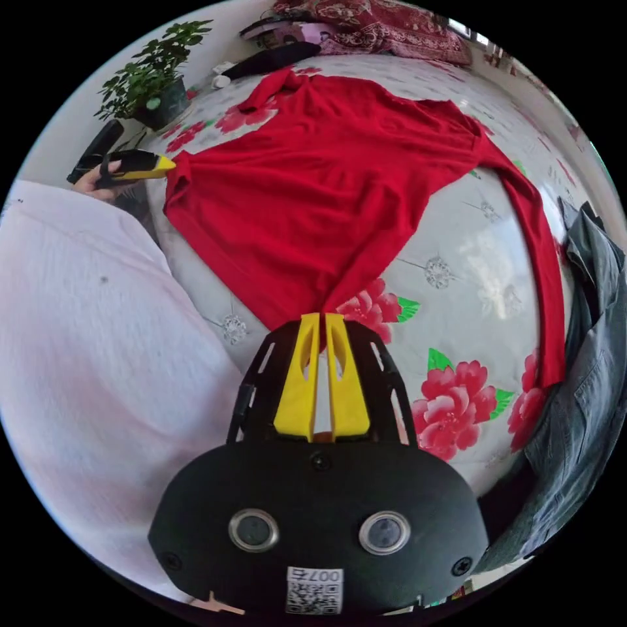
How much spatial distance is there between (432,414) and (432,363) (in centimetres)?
6.2

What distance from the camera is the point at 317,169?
0.628ft

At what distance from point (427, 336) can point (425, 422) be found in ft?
0.332

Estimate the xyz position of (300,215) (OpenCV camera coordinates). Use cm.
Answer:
(-1.4, -12.1, 19.1)

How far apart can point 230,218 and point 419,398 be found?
0.317 meters

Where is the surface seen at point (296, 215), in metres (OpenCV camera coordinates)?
(-0.018, -0.121, 0.192)

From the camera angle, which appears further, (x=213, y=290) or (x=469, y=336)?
(x=213, y=290)

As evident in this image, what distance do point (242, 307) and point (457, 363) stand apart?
255 mm

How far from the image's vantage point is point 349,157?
18.2cm

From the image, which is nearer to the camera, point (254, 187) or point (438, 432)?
point (438, 432)

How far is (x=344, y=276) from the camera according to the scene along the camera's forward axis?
0.179 m

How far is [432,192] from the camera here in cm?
17.1

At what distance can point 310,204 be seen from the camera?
0.625 ft

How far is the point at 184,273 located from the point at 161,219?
0.147 m

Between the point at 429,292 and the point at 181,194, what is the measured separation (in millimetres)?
390

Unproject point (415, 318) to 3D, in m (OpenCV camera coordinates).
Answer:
(0.109, -0.002, 0.176)

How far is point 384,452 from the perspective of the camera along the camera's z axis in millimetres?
44

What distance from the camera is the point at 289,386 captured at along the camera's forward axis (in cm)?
7.3

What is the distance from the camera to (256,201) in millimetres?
201

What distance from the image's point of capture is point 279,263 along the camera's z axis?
0.627 feet
